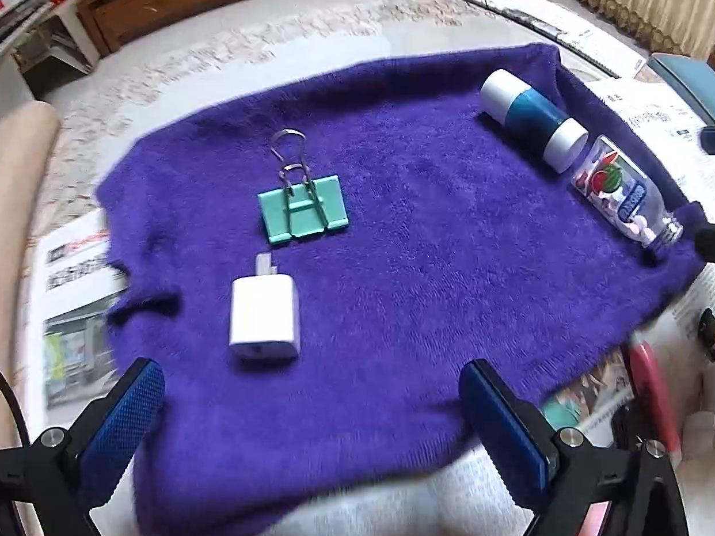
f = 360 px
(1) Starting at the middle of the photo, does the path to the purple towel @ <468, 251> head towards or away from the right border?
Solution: Towards
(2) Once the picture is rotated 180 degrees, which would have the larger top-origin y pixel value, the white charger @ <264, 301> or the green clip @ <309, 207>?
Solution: The green clip
